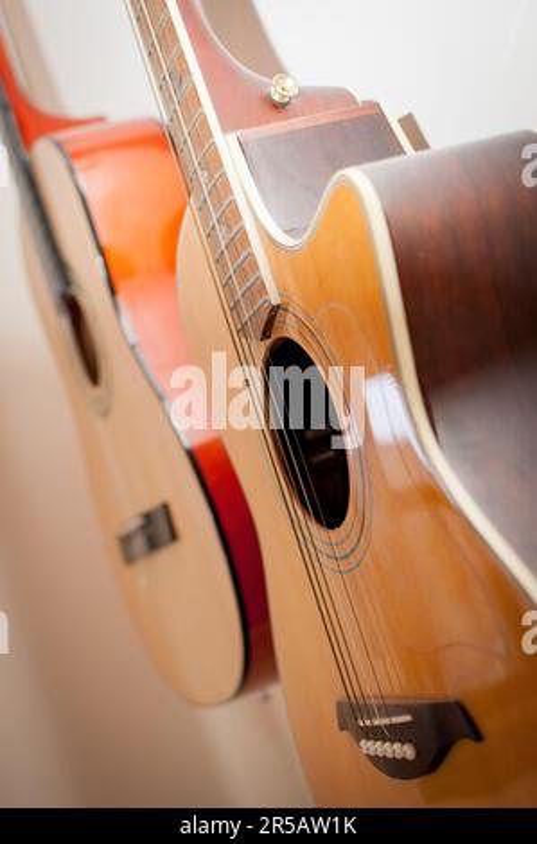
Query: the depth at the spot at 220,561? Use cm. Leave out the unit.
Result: 88.0
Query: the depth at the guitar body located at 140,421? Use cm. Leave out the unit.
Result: 95.1
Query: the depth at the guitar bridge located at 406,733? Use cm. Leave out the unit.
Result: 69.4
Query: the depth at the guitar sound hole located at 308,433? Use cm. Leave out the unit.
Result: 80.3
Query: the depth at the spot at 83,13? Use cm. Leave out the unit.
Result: 109.5
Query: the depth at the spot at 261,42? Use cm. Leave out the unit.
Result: 83.0
